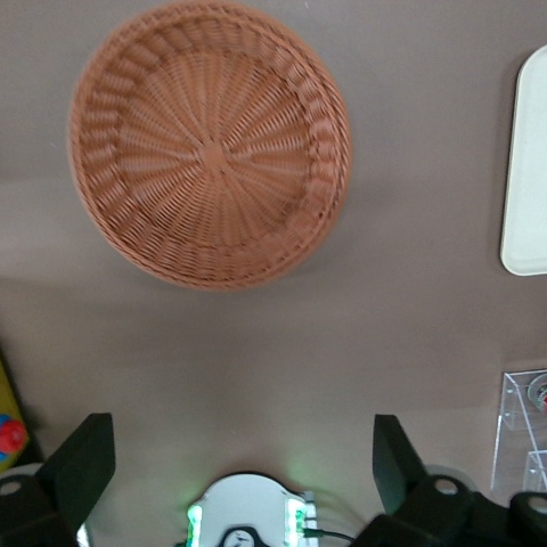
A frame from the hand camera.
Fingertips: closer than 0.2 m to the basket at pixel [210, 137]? no
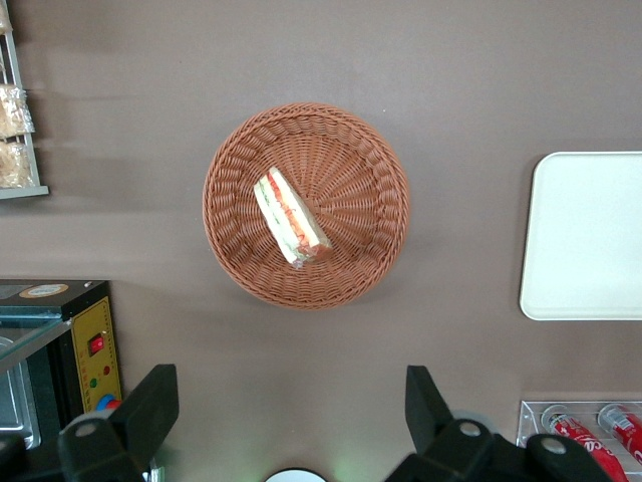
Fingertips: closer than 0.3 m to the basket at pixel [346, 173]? no
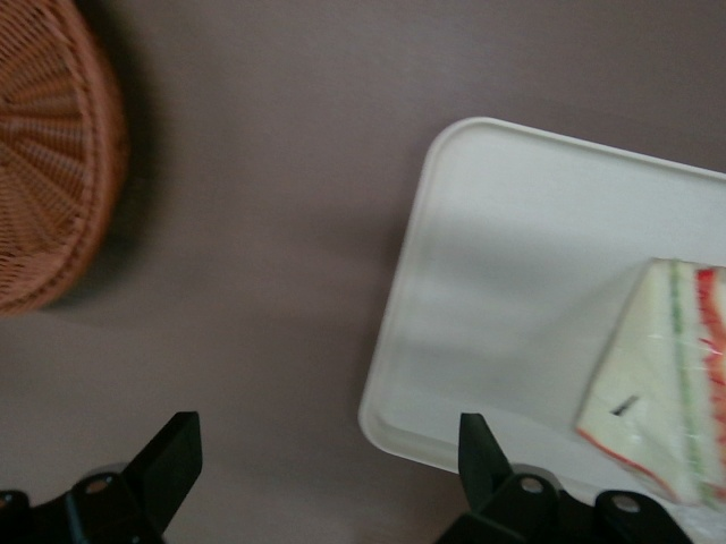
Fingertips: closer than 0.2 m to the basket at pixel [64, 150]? no
